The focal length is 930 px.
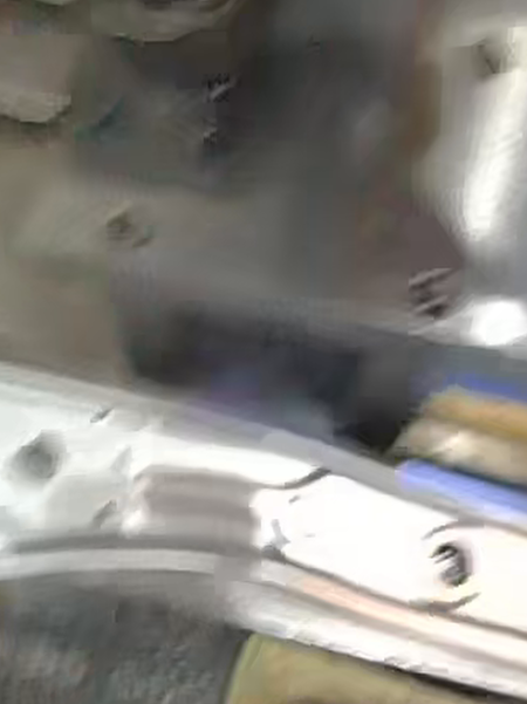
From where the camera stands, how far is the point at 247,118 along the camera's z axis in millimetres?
436

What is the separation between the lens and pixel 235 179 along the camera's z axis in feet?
1.44

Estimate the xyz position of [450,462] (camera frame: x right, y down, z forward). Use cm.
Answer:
(11.9, 7.2, 59.9)

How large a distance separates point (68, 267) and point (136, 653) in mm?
1062

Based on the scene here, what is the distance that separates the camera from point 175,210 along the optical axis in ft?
1.41

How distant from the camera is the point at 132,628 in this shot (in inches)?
53.81

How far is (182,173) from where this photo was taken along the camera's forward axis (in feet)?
1.40

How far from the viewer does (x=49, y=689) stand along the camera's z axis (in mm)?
1338

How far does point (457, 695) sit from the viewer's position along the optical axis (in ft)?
1.93

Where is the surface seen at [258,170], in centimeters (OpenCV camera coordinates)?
(-0.3, -8.2, 44.4)

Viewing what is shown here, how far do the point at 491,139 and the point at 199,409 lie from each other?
20.0cm

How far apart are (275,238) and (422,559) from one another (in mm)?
196

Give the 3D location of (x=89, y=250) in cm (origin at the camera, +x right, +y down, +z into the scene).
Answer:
(-7.9, -4.5, 42.5)

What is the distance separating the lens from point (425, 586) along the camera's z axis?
51.0 cm

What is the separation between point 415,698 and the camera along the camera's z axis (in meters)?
0.59

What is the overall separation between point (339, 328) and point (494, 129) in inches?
4.67
